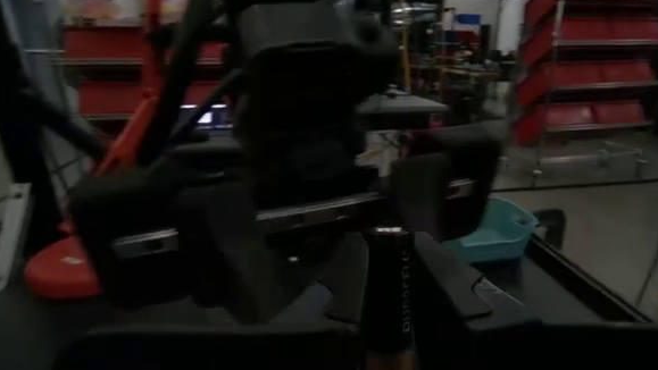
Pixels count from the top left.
How much distance separates the camera from the dark battery at pixel (389, 283)? A rough figure will do.
0.09 meters
What's the z-distance of the point at (176, 205) from the camera? A rough figure will do.
0.14 meters
What's the camera depth reading for the point at (643, 86)? A rough figure will do.
3.00 meters
From where the camera is, is the point at (59, 3) the more distant one compared to the point at (546, 30)?
no
